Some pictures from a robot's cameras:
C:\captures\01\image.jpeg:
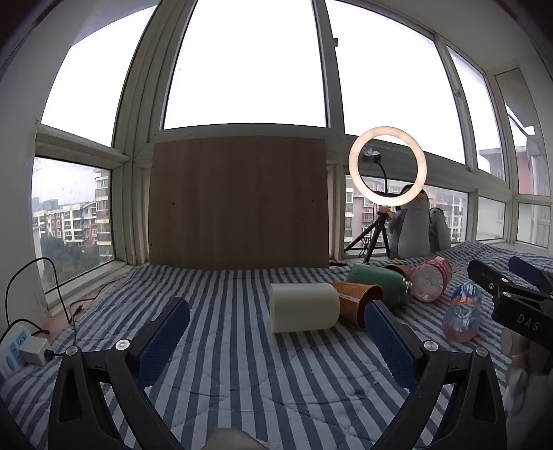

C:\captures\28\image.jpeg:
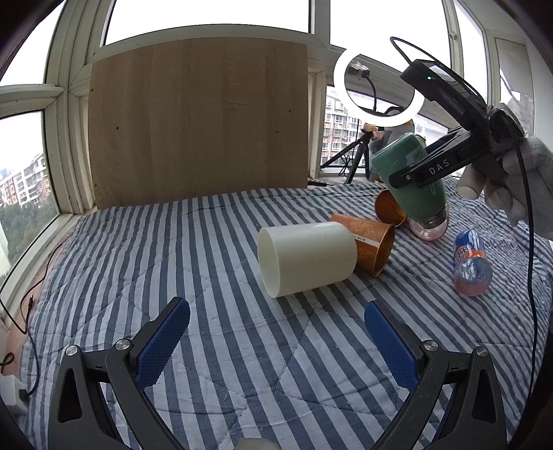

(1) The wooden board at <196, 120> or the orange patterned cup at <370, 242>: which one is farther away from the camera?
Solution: The wooden board.
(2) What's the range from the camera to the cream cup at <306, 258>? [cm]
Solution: 20.3 cm.
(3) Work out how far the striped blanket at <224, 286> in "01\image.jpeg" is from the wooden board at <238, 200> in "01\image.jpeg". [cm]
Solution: ~25.5 cm
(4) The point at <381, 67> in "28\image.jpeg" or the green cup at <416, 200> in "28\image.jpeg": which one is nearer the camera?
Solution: Going with the green cup at <416, 200> in "28\image.jpeg".
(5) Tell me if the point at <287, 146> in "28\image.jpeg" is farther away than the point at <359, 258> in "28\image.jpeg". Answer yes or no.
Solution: Yes
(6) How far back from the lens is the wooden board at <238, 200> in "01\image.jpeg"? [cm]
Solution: It's roughly 60.1 cm from the lens.
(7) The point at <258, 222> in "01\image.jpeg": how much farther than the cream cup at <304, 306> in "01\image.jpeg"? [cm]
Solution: By about 33.4 cm.
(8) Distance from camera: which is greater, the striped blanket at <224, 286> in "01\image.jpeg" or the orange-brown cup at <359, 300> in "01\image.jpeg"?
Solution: The striped blanket is more distant.
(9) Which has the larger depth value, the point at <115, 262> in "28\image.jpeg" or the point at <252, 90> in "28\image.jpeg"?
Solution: The point at <252, 90> in "28\image.jpeg", by depth.
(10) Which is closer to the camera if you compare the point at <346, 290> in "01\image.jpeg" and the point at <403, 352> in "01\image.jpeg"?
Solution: It's the point at <403, 352> in "01\image.jpeg".
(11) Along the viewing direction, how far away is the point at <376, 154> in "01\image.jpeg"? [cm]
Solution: 63.7 cm.
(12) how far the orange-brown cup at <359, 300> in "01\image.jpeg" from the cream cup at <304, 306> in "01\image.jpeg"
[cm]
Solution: Around 8.1 cm, point to point.
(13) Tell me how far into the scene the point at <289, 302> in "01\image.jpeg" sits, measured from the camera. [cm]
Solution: Close to 27.5 cm.
